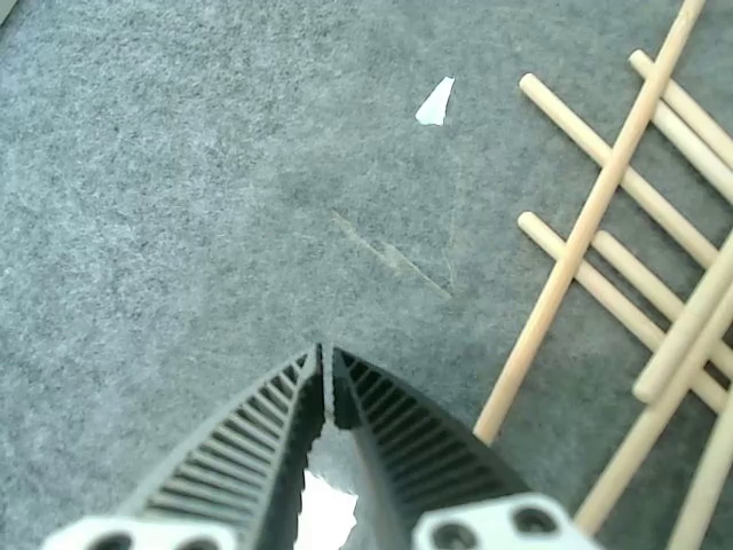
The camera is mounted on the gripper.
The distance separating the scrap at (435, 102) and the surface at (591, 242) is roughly 2.3 in.
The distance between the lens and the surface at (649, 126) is 5.5 in.
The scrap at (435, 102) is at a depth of 5.8 in.
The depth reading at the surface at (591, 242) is 5.4 in.
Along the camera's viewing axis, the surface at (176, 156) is 6.1 in out.
